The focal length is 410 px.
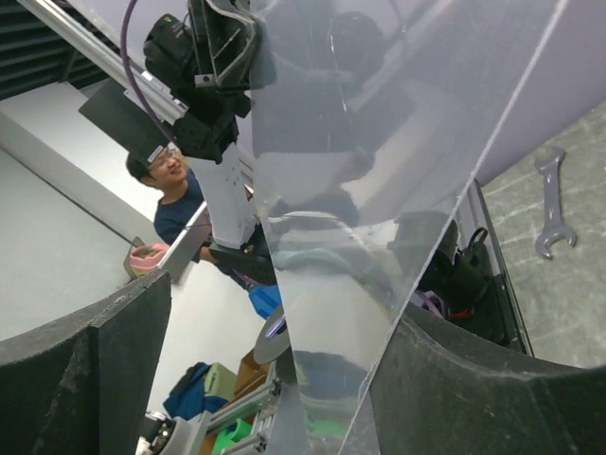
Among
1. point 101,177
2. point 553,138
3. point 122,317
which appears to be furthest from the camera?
point 101,177

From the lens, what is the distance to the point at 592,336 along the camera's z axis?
0.426 m

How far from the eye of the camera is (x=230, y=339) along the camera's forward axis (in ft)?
10.267

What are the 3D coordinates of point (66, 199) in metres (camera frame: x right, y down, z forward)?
(-1.643, -0.194, 2.739)

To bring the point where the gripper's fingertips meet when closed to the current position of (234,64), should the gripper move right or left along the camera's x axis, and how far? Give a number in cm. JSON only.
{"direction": "left", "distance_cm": 4.4}

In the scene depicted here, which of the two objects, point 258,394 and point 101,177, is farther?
point 101,177

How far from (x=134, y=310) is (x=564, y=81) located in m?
0.777

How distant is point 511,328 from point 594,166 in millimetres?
261

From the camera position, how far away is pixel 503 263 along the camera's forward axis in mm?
595

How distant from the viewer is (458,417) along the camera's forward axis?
0.064 metres

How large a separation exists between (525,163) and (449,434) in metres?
0.740

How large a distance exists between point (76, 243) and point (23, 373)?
9.679 ft

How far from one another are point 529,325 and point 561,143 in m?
0.334

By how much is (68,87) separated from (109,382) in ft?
11.461

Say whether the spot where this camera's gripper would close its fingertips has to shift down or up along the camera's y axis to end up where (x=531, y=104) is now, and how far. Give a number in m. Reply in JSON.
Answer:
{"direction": "up", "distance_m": 0.223}

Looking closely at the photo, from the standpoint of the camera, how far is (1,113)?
8.281 ft

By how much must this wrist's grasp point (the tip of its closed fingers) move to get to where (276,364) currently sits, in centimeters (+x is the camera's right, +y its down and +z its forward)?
(-4.7, 28.8, 77.0)

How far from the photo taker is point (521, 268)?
1.842 ft

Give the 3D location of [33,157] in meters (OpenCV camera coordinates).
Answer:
(-1.826, -0.471, 2.648)

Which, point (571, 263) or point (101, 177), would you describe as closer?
point (571, 263)

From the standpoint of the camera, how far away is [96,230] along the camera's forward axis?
275.8 centimetres

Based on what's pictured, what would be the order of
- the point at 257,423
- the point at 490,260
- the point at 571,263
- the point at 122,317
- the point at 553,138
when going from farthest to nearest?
the point at 257,423 > the point at 553,138 > the point at 490,260 > the point at 571,263 > the point at 122,317

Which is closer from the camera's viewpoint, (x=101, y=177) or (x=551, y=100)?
(x=551, y=100)

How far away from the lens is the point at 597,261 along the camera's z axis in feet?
1.569

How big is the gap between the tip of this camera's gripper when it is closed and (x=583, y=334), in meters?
0.424

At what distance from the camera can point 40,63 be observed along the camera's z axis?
2.710m

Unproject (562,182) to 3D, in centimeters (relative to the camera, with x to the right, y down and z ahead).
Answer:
(37.1, -6.4, 60.7)
